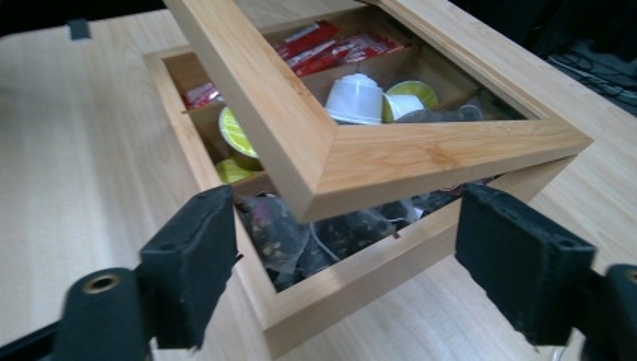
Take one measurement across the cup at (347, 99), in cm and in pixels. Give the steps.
Actual size ≈ 4.1 cm
Opposite edges: (328, 99), (382, 99)
Size in the image = 382 − 328 = 54 px
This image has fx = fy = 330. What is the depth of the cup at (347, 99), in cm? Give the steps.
Depth = focal length × actual size ÷ size in the image = 330 × 4.1 ÷ 54 = 25.1 cm
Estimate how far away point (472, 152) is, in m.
0.146
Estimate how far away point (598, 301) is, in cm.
6.1
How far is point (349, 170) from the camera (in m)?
0.093
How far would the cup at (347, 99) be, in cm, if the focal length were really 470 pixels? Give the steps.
Depth = focal length × actual size ÷ size in the image = 470 × 4.1 ÷ 54 = 35.7 cm
